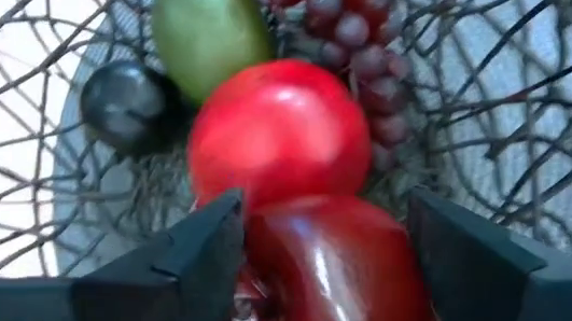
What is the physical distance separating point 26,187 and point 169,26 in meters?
0.20

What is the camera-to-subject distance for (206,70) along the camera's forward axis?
16.6 cm

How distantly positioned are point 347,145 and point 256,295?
58mm

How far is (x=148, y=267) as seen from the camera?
0.06m

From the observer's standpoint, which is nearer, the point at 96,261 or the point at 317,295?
the point at 317,295

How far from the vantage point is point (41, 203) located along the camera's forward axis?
0.27 m

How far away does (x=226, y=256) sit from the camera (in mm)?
85

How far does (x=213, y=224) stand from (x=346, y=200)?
1.49 inches

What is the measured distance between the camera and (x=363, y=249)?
8.5cm

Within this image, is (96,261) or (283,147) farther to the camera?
(96,261)

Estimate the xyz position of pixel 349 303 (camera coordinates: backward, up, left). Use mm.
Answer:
(-80, -32, -14)

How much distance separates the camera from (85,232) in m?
0.25

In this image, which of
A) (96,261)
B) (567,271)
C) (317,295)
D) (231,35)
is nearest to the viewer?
(567,271)

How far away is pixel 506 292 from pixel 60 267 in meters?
0.28

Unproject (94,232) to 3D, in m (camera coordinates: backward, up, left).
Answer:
(-0.252, -0.050, 0.134)

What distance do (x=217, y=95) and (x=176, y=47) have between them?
4.9 cm

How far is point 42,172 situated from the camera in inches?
10.82

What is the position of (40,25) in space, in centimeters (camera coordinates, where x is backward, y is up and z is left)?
(-31.1, 11.9, 21.5)

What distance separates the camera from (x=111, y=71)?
0.20 meters

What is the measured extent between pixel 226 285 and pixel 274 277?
0.47 inches

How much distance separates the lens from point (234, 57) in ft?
0.53

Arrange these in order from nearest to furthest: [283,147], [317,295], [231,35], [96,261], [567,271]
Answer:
1. [567,271]
2. [317,295]
3. [283,147]
4. [231,35]
5. [96,261]
